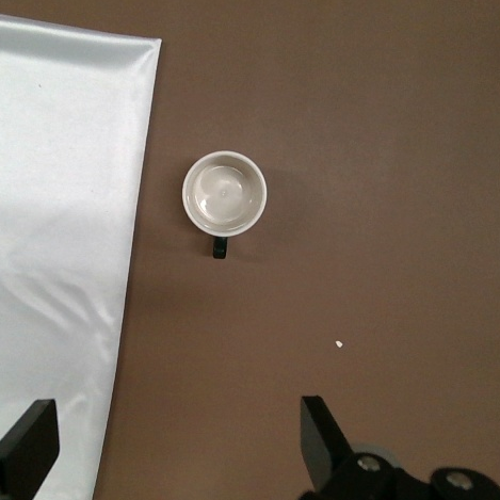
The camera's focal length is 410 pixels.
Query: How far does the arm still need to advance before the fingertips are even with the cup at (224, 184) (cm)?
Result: 39.6 cm
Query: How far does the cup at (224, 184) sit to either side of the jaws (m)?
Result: right: 0.037 m
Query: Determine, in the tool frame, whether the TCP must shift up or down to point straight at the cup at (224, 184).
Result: up
